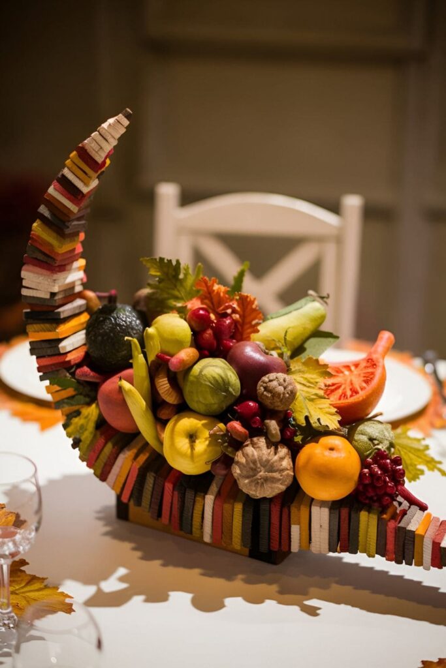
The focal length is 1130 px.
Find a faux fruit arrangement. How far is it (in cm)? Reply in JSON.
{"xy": [241, 391], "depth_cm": 129.2}
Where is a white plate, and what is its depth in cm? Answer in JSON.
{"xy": [396, 388], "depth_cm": 173.5}
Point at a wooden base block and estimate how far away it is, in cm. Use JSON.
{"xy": [159, 526], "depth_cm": 140.0}
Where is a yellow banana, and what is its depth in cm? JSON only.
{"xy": [141, 415], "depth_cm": 129.5}
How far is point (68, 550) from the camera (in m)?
1.355
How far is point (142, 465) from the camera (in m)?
1.347
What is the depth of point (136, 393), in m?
1.283
